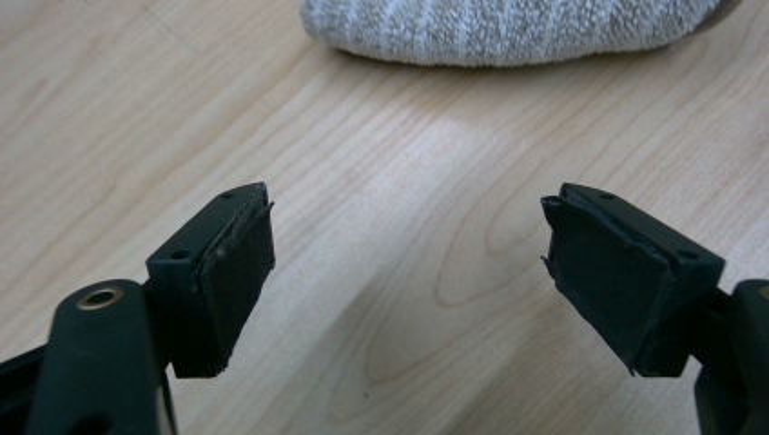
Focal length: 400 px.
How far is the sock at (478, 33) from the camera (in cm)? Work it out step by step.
Physical span ≈ 12.5 cm
Opposite edges: (309, 33), (690, 33)
Apparent span = 690 − 309 = 381 px
Depth = focal length × physical span ÷ apparent span = 400 × 12.5 ÷ 381 = 13.1 cm
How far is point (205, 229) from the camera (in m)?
0.080
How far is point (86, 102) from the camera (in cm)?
18.8
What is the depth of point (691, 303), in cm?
6.7
